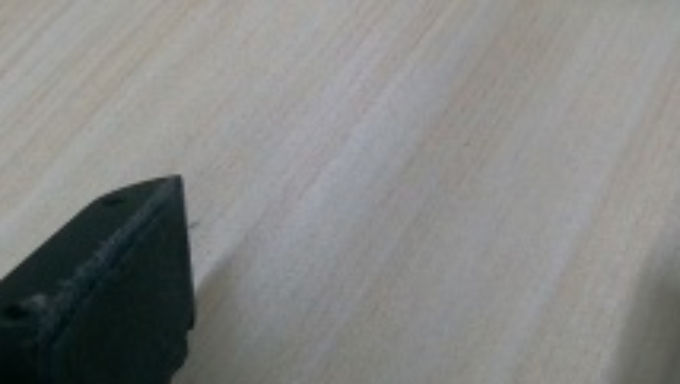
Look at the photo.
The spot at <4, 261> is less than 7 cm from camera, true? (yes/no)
No.
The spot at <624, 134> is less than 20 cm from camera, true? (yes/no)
Yes.
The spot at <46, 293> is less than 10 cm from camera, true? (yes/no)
Yes.
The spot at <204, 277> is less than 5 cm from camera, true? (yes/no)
No.
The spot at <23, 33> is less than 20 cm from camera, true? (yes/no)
Yes.
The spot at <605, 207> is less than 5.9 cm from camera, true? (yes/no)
No.
